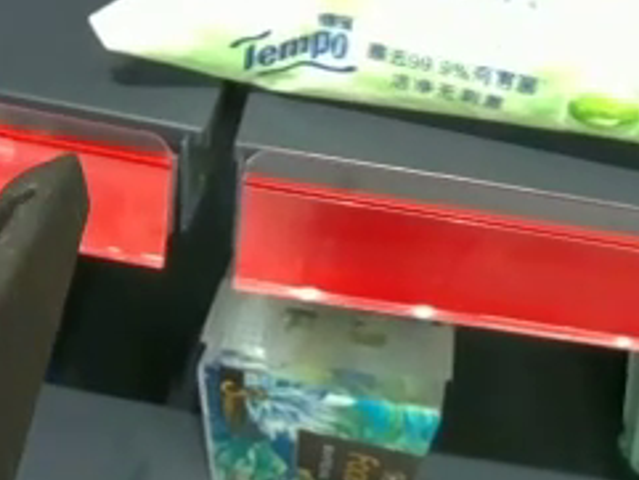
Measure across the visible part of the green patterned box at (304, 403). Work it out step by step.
Physical size ≈ 13.3 cm
Endpoints: (200, 382), (436, 430)
Apparent size = √((436 - 200)² + (430 - 382)²) = 241 px
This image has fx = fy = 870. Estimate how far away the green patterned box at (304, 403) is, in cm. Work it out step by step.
Distance from the camera = focal length × physical size / apparent size = 870 × 13.3 / 241 = 48.0 cm
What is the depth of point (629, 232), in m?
0.271
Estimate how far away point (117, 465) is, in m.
0.628
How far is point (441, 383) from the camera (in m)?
0.461
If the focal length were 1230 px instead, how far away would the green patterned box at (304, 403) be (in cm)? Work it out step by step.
Distance from the camera = focal length × physical size / apparent size = 1230 × 13.3 / 241 = 67.9 cm
